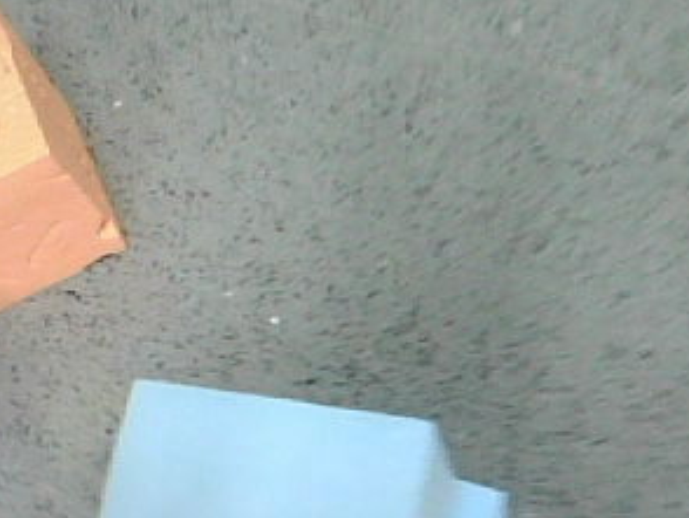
**Question:** Taking depth into account, what's the distance between the spot at [533, 174] and the spot at [343, 87]?
**Answer:** 0.070 m

**Question:** What's the depth to the spot at [413, 270]?
**Answer:** 0.348 m

**Question:** In this image, is the spot at [467, 387] over 0.5 m away from the camera?
**Answer:** No

**Question:** Estimate the distance that separates the spot at [467, 387] and the spot at [158, 462].
**Answer:** 0.137 m

**Question:** I need to know: is the spot at [476, 383] nearer the camera than the spot at [158, 462] is?
**Answer:** No

**Question:** What's the range from the camera to the spot at [329, 460]?
**Answer:** 0.206 m

**Question:** Estimate depth: the spot at [533, 174].
**Answer:** 0.353 m

**Question:** i need the depth for the spot at [343, 87]
**Answer:** 0.378 m

